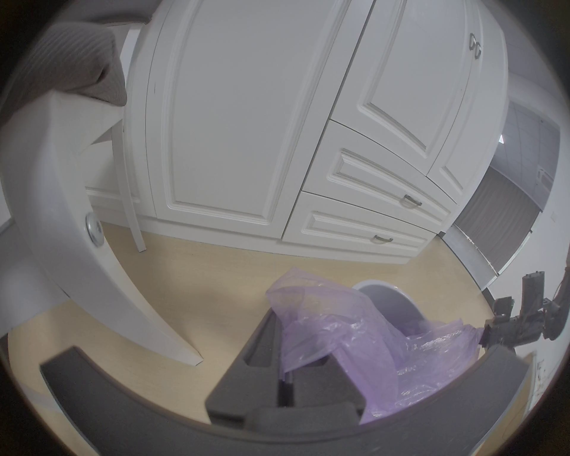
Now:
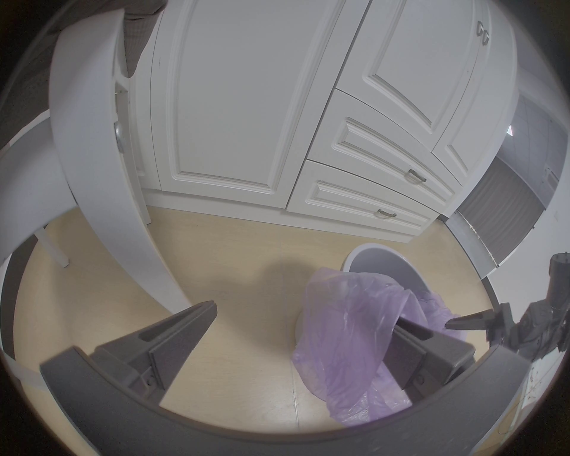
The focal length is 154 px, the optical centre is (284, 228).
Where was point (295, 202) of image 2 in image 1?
[290, 232]
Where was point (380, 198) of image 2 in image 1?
[376, 224]
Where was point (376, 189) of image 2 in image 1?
[372, 217]
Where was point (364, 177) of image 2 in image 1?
[359, 205]
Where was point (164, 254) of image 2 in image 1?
[158, 283]
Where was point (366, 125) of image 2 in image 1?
[360, 155]
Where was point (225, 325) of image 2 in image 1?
[220, 359]
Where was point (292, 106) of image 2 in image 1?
[286, 139]
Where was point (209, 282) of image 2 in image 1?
[204, 314]
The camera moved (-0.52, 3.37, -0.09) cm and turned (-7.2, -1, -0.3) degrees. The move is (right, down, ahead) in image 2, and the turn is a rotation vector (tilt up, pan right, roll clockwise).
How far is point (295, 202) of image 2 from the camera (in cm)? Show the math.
Same point in image 1: (290, 232)
Lens distortion: small
Corrected for the turn = (290, 232) rotated by (7.2, 1, 0.3) degrees = (293, 213)
Shift in y = 213 − 202 = 11 px
Pixels from centre = 213 − 228 = -15 px
Depth = (focal length × move down − pixels from centre × move ahead) / shift = (154 × 3.37 − (-15) × (-0.09)) / 11 = (518.98 − 1.35) / 11 = 517.63 / 11 = 47.1 cm
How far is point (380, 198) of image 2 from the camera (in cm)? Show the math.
Same point in image 1: (376, 224)
Lens distortion: too large to triangulate
Estimated depth ≈ 49.0 cm
